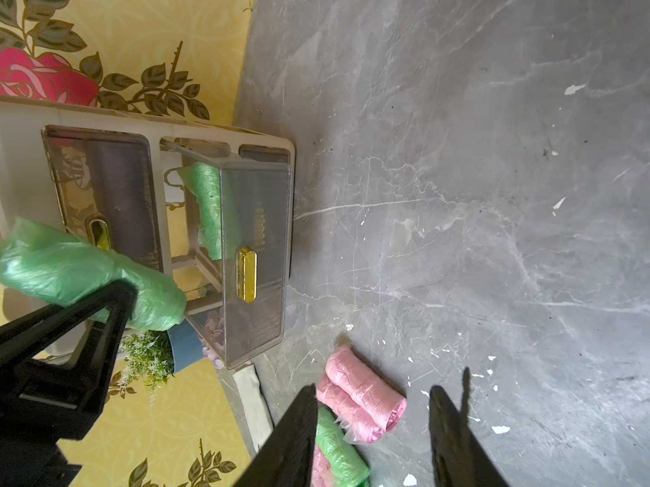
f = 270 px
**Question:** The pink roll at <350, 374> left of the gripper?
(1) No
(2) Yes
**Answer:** (2) Yes

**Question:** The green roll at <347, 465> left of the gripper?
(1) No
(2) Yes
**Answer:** (2) Yes

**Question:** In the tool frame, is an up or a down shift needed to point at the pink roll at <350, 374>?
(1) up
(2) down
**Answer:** (2) down

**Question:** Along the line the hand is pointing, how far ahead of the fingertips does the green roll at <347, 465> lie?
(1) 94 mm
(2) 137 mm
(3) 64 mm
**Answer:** (2) 137 mm

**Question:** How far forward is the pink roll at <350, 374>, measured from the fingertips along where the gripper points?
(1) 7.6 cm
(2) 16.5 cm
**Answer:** (2) 16.5 cm

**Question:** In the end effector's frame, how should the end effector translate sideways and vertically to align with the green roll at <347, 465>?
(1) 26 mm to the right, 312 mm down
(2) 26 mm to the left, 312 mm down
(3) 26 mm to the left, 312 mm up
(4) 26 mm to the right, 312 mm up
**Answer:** (2) 26 mm to the left, 312 mm down

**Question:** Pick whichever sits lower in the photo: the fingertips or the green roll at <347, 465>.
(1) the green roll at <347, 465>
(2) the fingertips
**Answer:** (1) the green roll at <347, 465>

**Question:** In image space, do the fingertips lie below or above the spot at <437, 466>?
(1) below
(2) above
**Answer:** (2) above

